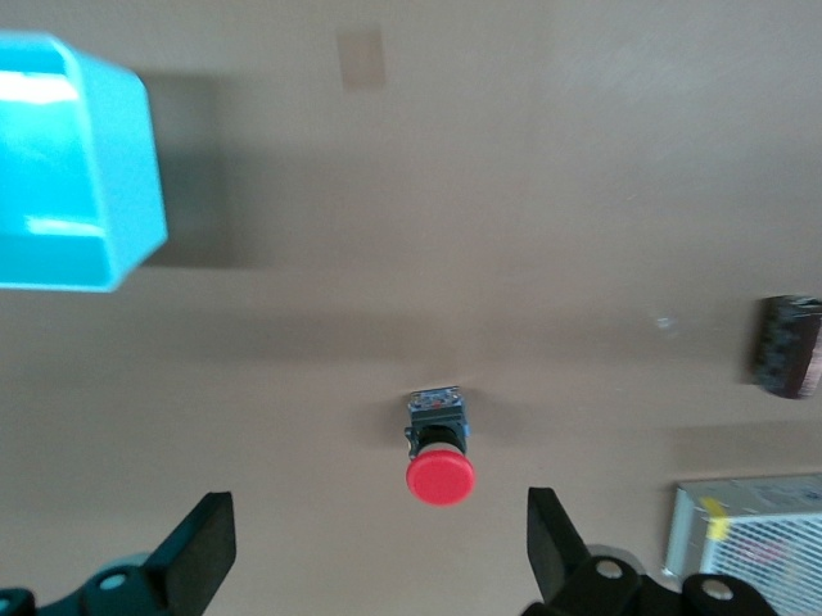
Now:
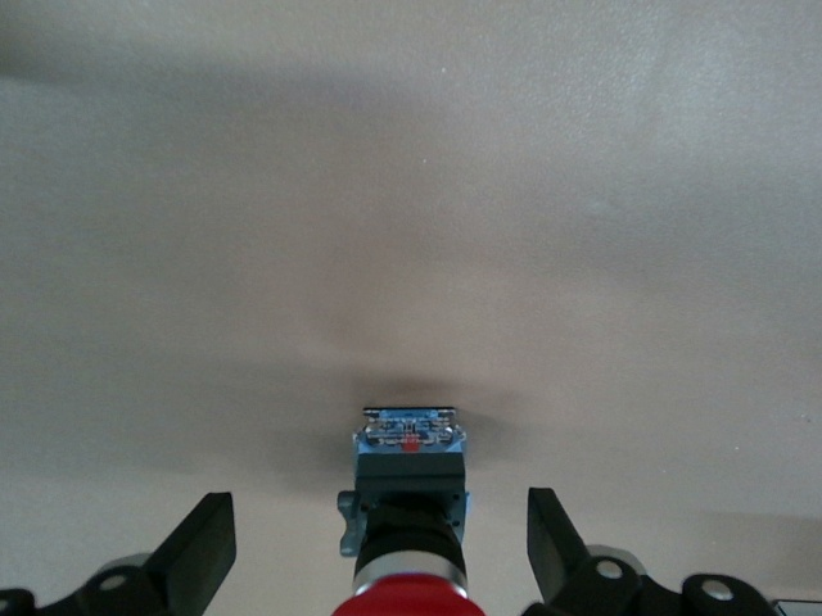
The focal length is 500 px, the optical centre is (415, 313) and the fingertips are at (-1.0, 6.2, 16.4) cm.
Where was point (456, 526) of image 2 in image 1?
[461, 440]
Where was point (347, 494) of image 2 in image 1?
[408, 428]
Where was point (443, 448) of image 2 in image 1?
[452, 404]
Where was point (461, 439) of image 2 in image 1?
[461, 400]
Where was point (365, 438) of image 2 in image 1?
[414, 405]
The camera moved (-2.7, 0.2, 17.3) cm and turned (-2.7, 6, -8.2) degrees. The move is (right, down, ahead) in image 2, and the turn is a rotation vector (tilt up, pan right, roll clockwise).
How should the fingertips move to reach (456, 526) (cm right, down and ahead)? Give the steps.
Match in image 1: (461, 440)
Lens distortion: small
With the camera's turn undone = (461, 440) rotated by (2.7, -6, 8.2) degrees = (392, 416)
Shift in y = 416 − 526 = -110 px
Pixels from centre = 416 − 313 = 103 px
Depth = (focal length × move down − pixels from centre × move ahead) ÷ shift = (500 × 0.2 − 103 × 17.3) ÷ (-110) = (100 − 1781.9) ÷ (-110) = -1681.9 ÷ (-110) = 15.3 cm
Right of the camera = (x − centre x) × depth ÷ focal length = (456 − 415) × 15.3 ÷ 500 = 1.3 cm
Down from the camera = (y − centre y) × depth ÷ focal length = (526 − 313) × 15.3 ÷ 500 = 6.5 cm
From the fingertips = (right, down, depth) − fingertips = (1.3, 6.5, 15.3) − (-1.0, 6.2, 16.4) = (2.3, 0.3, -1.1) cm
Between the fingers? maybe
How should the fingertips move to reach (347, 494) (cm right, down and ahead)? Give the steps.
Match in image 1: (408, 428)
Lens distortion: small
With the camera's turn undone = (408, 428) rotated by (2.7, -6, 8.2) degrees = (341, 398)
Shift in y = 398 − 494 = -96 px
Pixels from centre = 398 − 313 = 85 px
Depth = (focal length × move down − pixels from centre × move ahead) ÷ shift = (500 × 0.2 − 85 × 17.3) ÷ (-96) = (100 − 1470.5) ÷ (-96) = -1370.5 ÷ (-96) = 14.3 cm
Right of the camera = (x − centre x) × depth ÷ focal length = (347 − 415) × 14.3 ÷ 500 = -1.9 cm
Down from the camera = (y − centre y) × depth ÷ focal length = (494 − 313) × 14.3 ÷ 500 = 5.2 cm
From the fingertips = (right, down, depth) − fingertips = (-1.9, 5.2, 14.3) − (-1.0, 6.2, 16.4) = (-0.9, -1.0, -2.1) cm
Between the fingers? maybe
